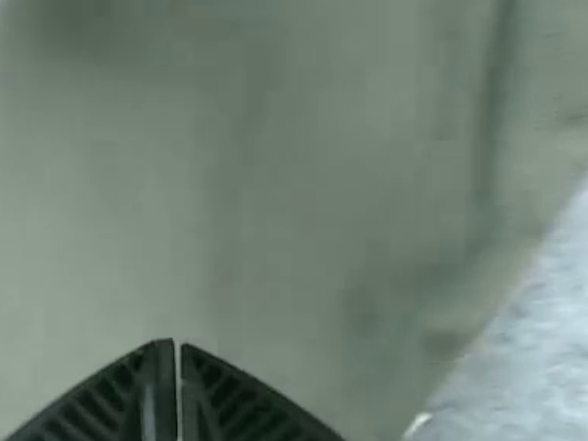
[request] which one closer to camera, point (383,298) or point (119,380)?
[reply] Point (119,380) is nearer the lens.
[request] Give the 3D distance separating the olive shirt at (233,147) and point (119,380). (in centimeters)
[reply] Approximately 8.7 cm.
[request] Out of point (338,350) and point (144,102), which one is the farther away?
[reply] Point (338,350) is more distant.
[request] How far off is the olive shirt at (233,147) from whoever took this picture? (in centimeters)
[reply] About 18.9 cm from the camera.
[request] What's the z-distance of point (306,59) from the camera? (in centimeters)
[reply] Around 18.3 cm.
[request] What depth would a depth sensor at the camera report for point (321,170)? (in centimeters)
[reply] The camera is 19.3 cm from point (321,170).
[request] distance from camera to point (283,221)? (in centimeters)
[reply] About 19.7 cm from the camera.
